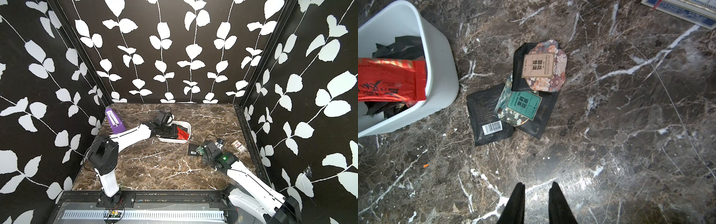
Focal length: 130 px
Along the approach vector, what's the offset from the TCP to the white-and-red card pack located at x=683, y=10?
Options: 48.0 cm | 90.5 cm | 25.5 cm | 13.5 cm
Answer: 13.5 cm
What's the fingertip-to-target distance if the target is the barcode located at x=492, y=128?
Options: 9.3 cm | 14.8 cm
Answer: 14.8 cm
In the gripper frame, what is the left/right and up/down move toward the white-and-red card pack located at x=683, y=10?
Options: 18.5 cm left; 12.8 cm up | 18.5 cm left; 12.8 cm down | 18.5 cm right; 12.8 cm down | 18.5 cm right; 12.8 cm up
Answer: 18.5 cm right; 12.8 cm up
